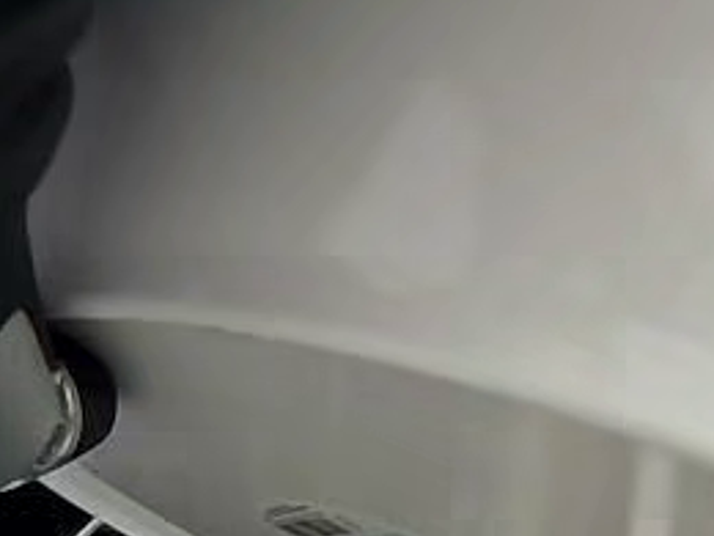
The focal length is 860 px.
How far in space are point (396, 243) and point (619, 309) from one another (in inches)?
0.77

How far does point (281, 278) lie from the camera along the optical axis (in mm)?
84

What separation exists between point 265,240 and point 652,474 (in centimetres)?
4.1

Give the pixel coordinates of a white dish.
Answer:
[632, 268]

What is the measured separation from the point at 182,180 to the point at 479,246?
31 millimetres

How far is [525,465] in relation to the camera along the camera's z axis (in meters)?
0.096

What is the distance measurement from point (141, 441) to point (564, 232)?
0.241 feet

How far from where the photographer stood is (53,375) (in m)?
0.091

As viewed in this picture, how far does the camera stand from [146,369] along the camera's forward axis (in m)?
0.099

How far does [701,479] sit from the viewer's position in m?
0.081

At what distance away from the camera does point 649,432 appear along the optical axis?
7.4 centimetres

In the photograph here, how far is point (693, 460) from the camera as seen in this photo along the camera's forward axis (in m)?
0.076

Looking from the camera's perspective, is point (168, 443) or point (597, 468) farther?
point (168, 443)

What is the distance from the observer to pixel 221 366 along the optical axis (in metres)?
0.096

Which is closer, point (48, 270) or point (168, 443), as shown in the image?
point (48, 270)

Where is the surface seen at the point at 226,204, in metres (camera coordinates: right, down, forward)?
(-0.013, -0.006, 0.087)

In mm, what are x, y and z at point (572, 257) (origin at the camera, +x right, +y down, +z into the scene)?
(17, -1, 74)
